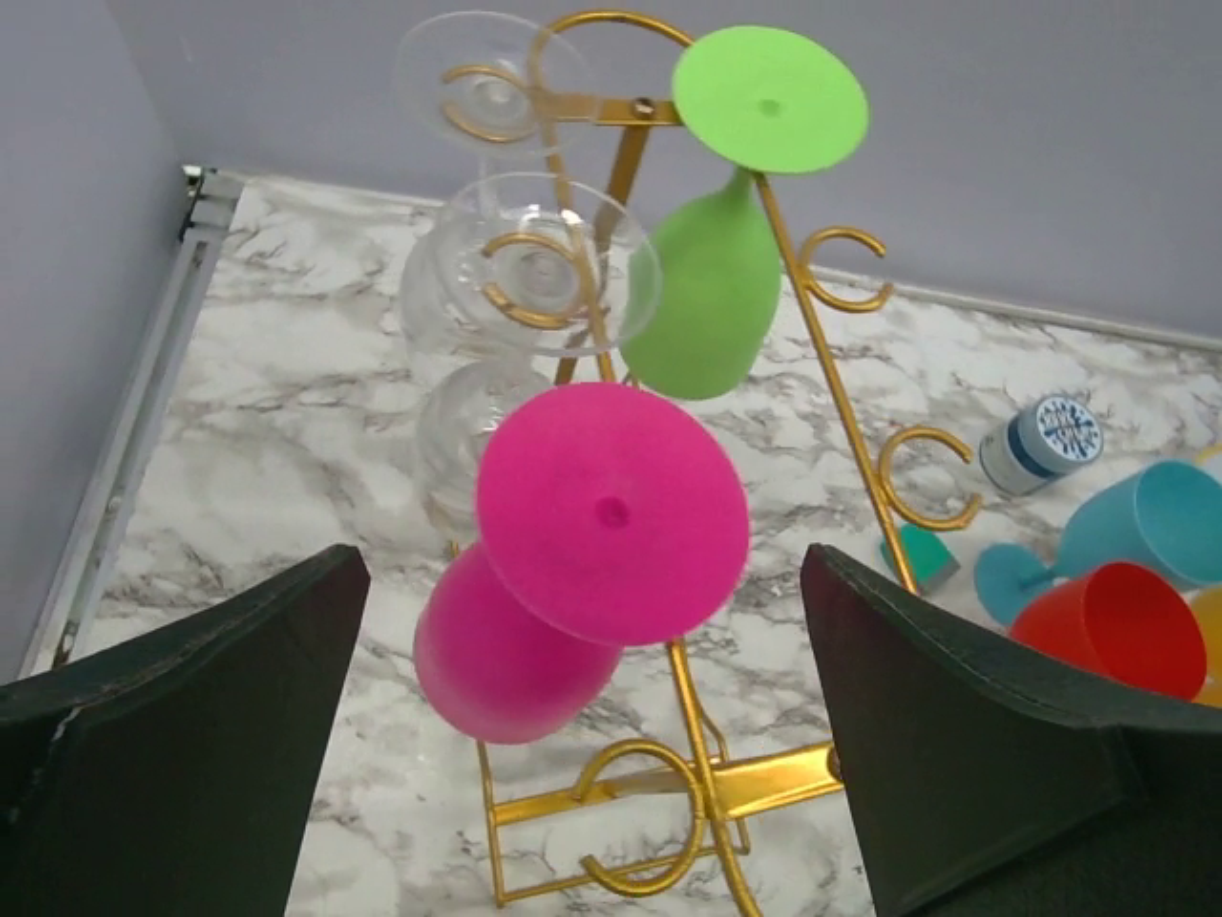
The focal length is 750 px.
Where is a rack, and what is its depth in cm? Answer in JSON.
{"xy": [728, 788], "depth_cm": 18.5}
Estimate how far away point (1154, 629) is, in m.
0.456
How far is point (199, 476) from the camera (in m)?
0.521
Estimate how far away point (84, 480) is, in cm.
52.4
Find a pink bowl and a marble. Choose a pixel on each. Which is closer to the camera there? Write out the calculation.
Pink bowl: at (503, 677), depth: about 26.2 cm
Marble: at (277, 463), depth: about 53.5 cm
Depths: 26.2 < 53.5
Answer: pink bowl
